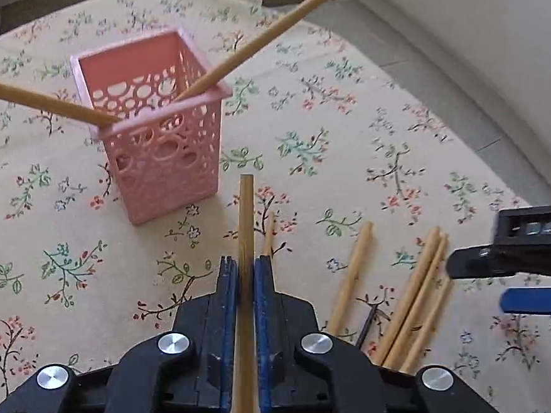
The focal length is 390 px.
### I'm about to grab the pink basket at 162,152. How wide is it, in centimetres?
The real width of the pink basket at 162,152 is roughly 7.2 cm.

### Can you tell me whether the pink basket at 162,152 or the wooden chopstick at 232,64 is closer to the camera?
In the depth comparison of the pink basket at 162,152 and the wooden chopstick at 232,64, the closer one is the wooden chopstick.

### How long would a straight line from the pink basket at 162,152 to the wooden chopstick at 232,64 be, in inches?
Going straight from the pink basket at 162,152 to the wooden chopstick at 232,64 covers 2.6 in.

